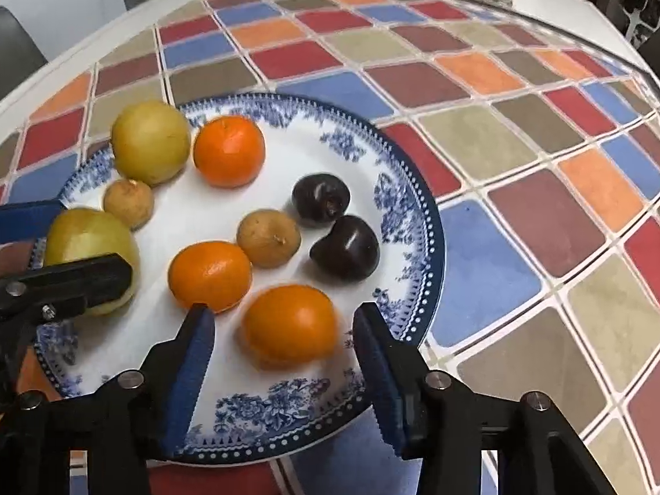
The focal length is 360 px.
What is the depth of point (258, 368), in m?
0.132
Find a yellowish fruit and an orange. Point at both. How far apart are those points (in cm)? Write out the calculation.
Yellowish fruit: at (150, 136), depth ~ 17.7 cm
Orange: at (227, 144), depth ~ 17.9 cm
Gap in the image plane ~ 4.2 cm
Depth gap = 17.9 - 17.7 = 0.2 cm
Straight-line distance = sqrt(gap in the image plane**2 + depth gap**2) = sqrt(4.2**2 + 0.2**2) = 4.2 cm
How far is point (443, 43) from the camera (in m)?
0.307
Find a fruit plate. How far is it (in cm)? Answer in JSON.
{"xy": [250, 414], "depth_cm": 11.6}
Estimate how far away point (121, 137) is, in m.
0.177
